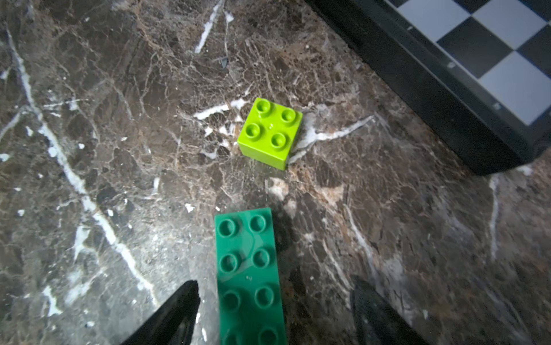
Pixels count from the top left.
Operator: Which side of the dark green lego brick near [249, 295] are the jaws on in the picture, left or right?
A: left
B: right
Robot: B
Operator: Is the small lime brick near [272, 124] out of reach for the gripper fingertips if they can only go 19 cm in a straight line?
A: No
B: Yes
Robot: A
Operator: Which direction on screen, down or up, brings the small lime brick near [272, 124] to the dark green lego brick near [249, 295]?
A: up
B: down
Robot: B
